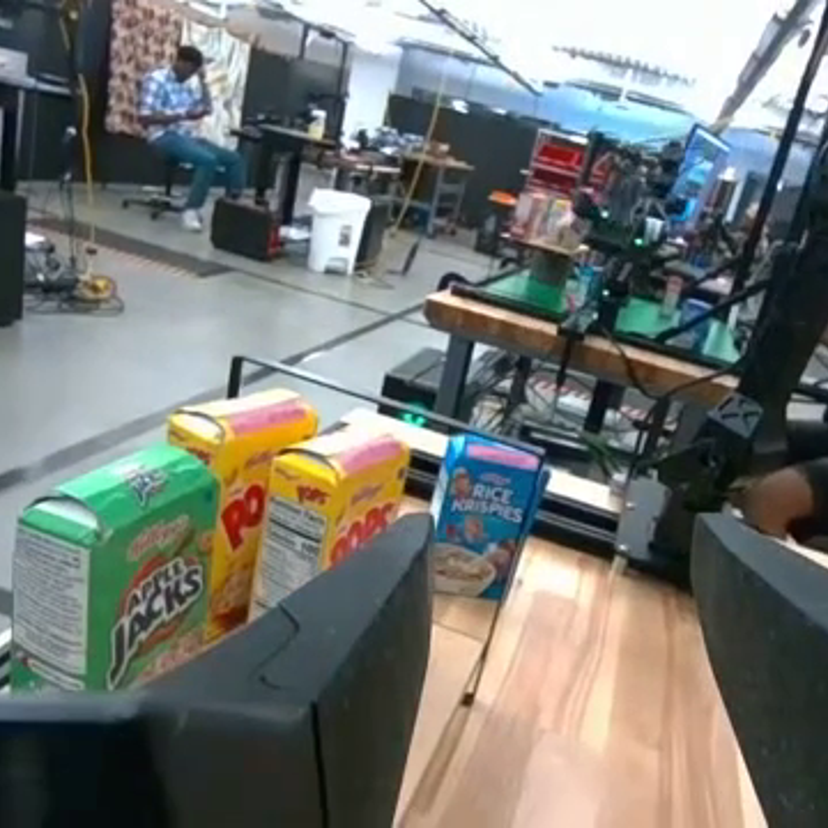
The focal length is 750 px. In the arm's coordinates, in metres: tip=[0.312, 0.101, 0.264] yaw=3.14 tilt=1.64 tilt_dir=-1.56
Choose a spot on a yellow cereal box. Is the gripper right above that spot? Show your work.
Yellow cereal box: at (233, 433)
Going straight down, the gripper lands: below the picture
Error right in the picture ~ -0.132 m
Error up in the picture ~ 0.263 m
Picture right, in the arm's axes = (cos(yaw), sin(yaw)) = (cos(3.14), sin(3.14)) = (-1.000, 0.002)
Picture up, in the arm's axes = (-sin(yaw), cos(yaw)) = (-0.002, -1.000)
Move = error right * picture right + error up * picture up = -0.132 * (-1.000, 0.002) + 0.263 * (-0.002, -1.000) = (0.131, -0.263) m
New position = tip + move = (0.312, 0.101) + (0.131, -0.263) = (0.443, -0.162) m
Distance to move = sqrt(0.131**2 + (-0.263)**2) = 0.294 m
Lined up (within 0.02 m)? 0.294 >= 0.02, so no
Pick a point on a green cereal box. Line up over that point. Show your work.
Green cereal box: at (111, 571)
Going straight down, the gripper lands: below the picture
Error right in the picture ~ -0.140 m
Error up in the picture ~ 0.160 m
Picture right, in the arm's axes = (cos(yaw), sin(yaw)) = (cos(3.14), sin(3.14)) = (-1.000, 0.002)
Picture up, in the arm's axes = (-sin(yaw), cos(yaw)) = (-0.002, -1.000)
Move = error right * picture right + error up * picture up = -0.140 * (-1.000, 0.002) + 0.160 * (-0.002, -1.000) = (0.140, -0.160) m
New position = tip + move = (0.312, 0.101) + (0.140, -0.160) = (0.452, -0.059) m
Distance to move = sqrt(0.140**2 + (-0.160)**2) = 0.213 m
Lined up before the move (within 0.02 m)? 0.213 >= 0.02, so no
